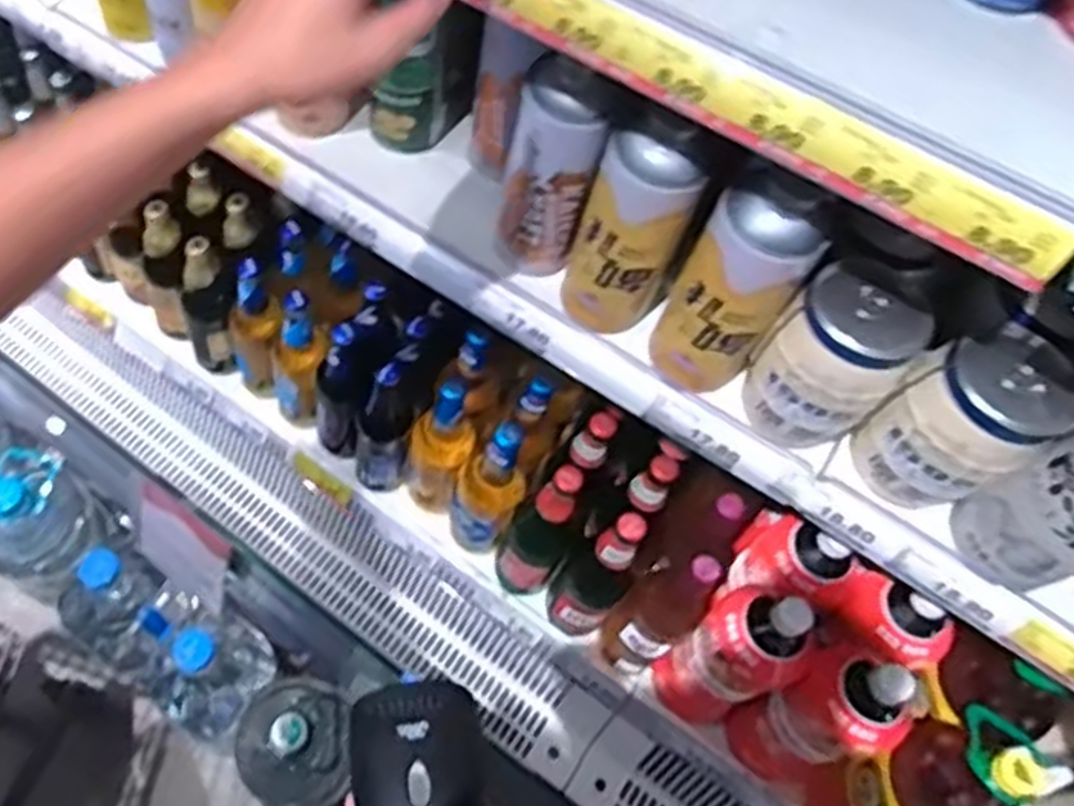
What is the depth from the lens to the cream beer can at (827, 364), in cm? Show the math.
Opposite edges: (913, 270), (781, 448)
Physical span across the line of sight: about 17.9 cm
Apparent span = sqrt((913 - 781)^2 + (448 - 270)^2) = 222 px
Focal length: about 930 px
Distance = focal length * physical span / apparent span = 930 * 17.9 / 222 = 75.0 cm
